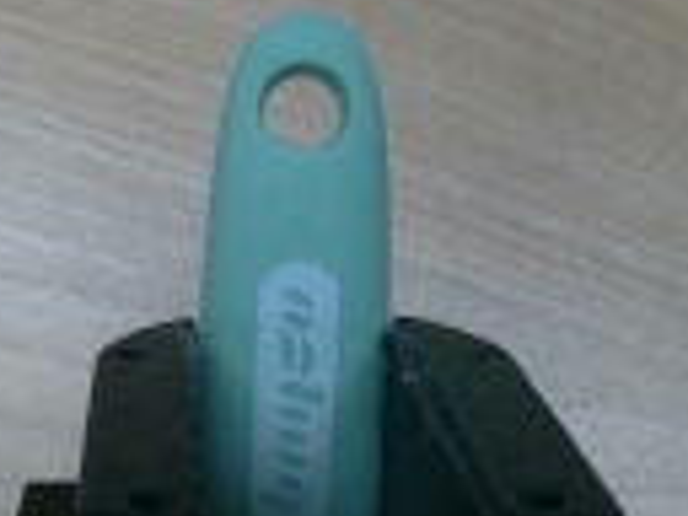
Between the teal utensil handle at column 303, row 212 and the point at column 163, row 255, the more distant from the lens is the point at column 163, row 255.
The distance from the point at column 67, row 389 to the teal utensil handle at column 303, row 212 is six centimetres.
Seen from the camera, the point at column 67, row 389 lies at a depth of fourteen centimetres.
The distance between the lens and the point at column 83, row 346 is fourteen centimetres.
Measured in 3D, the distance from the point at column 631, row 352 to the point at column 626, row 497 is two centimetres.
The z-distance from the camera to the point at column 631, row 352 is fifteen centimetres.
